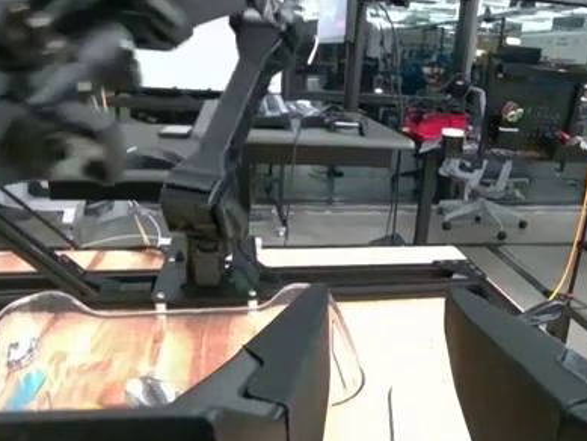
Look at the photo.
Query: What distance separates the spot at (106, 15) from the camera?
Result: ~0.414 metres
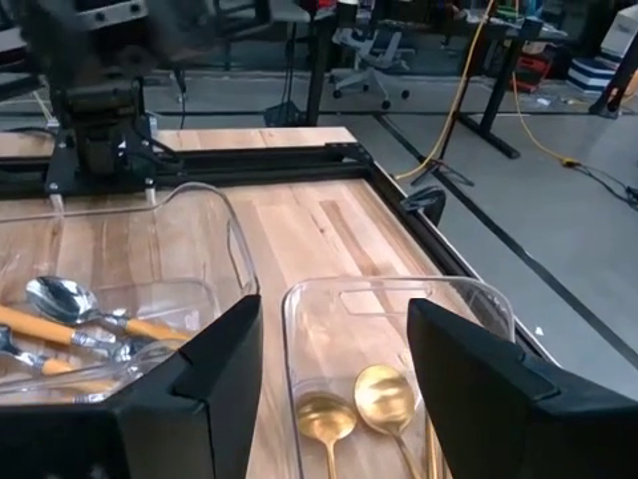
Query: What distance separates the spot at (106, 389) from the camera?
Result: ~0.316 metres
